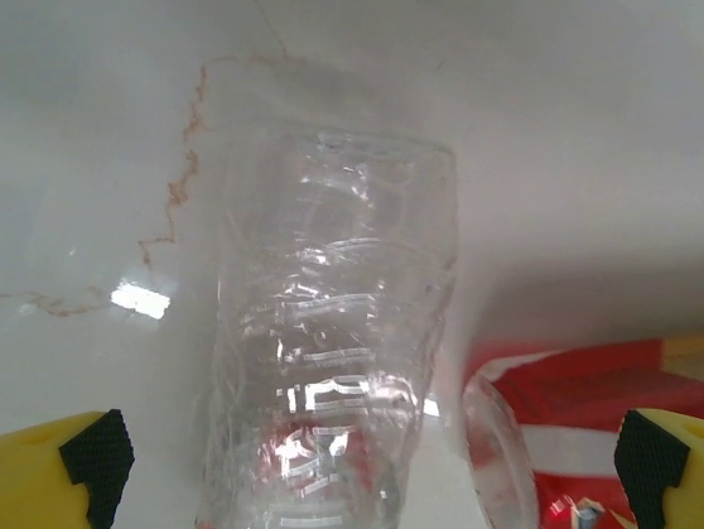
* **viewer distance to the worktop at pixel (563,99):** 0.16 m
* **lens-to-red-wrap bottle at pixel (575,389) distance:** 0.16 m
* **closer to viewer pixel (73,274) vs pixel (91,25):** pixel (91,25)
